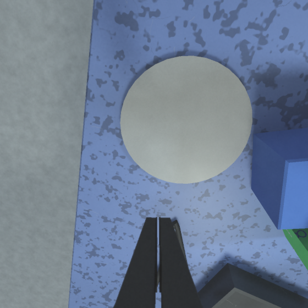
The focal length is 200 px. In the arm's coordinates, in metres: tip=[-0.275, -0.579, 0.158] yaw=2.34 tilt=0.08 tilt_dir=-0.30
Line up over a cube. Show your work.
Cube: pixel (282, 176)
Spot straight below the gripper: (164, 158)
Error right in the picture ≈ 0.072 m
Error up in the picture ≈ 0.011 m (as if seen from straight overhead; perspective puts the point's pixel below the landing spot)
Picture right, in the arm's axes = (cos(yaw), sin(yaw)) = (cos(2.34), sin(2.34)) = (-0.696, 0.718)
Picture up, in the arm's axes = (-sin(yaw), cos(yaw)) = (-0.718, -0.696)
Move = error right × picture right + error up × picture up = 0.072 × (-0.696, 0.718) + 0.011 × (-0.718, -0.696) = (-0.058, 0.044) m
Target = tip + move = (-0.275, -0.579) + (-0.058, 0.044) = (-0.333, -0.535) m
Length of the move = √((-0.058)² + 0.044²) = 0.073 m
Lined up to begin with (within 0.02 m)? 0.073 ≥ 0.02, so no
